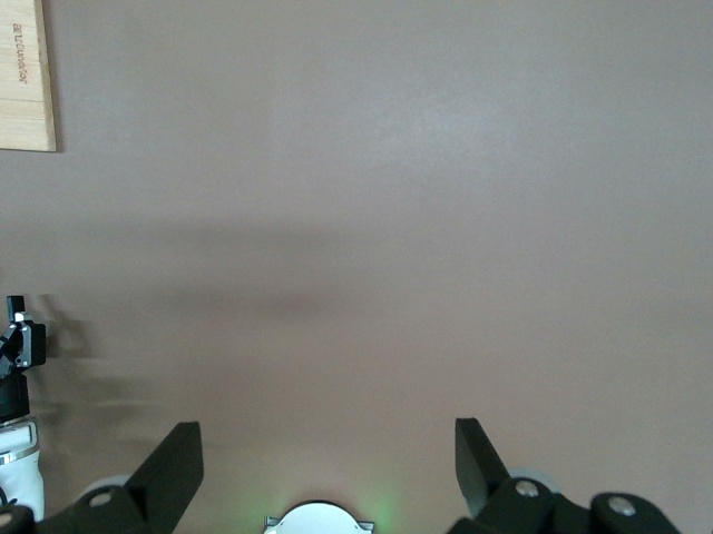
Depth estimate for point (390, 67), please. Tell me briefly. Measured from the camera, point (390, 67) is 56.6 cm away.
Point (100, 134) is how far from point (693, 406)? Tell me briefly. Measured point to point, point (693, 406) and point (100, 134) are 96.7 cm apart.
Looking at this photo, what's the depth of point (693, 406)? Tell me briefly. Measured from the camera, point (693, 406) is 66.9 cm away.
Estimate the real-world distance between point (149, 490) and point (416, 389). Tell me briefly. The Euclidean distance from point (149, 490) to point (416, 389) measures 58.3 cm.
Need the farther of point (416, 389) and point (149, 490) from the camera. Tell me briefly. Comparing point (416, 389) with point (149, 490), the object at greater depth is point (416, 389).
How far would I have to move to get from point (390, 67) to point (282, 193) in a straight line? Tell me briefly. Point (390, 67) and point (282, 193) sit about 22.1 cm from each other.
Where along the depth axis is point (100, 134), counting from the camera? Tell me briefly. The estimated depth of point (100, 134) from the camera is 58.4 cm.
